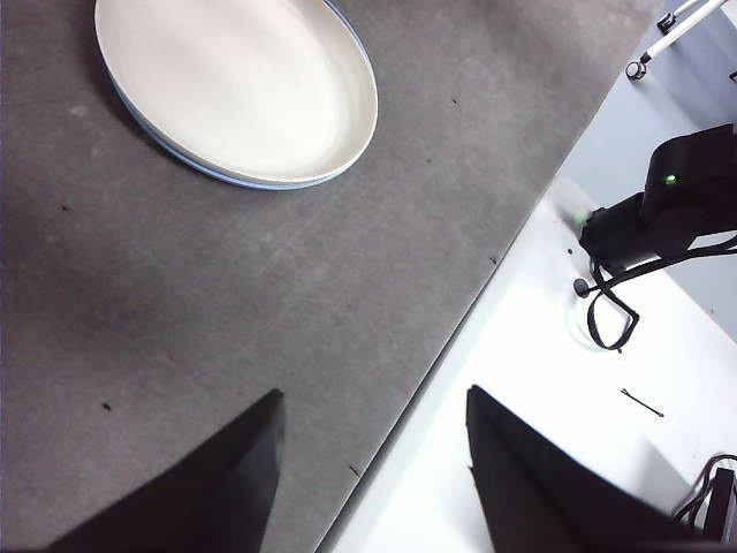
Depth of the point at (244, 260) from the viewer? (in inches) The camera is 14.2 inches from the point at (244, 260).
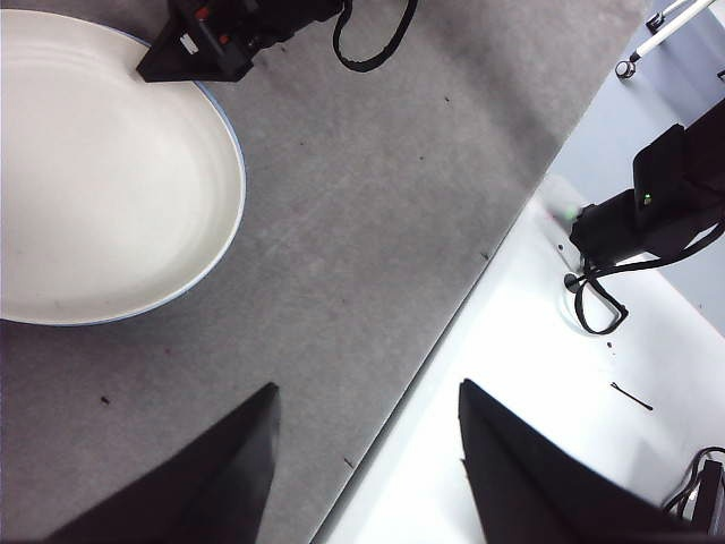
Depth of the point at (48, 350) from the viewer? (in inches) The camera is 11.5 inches from the point at (48, 350).
